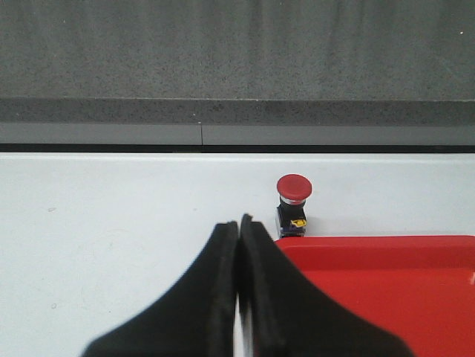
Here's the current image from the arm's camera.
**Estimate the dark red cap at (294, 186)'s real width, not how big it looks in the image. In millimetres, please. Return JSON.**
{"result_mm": 37}

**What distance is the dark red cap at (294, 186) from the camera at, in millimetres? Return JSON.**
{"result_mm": 396}

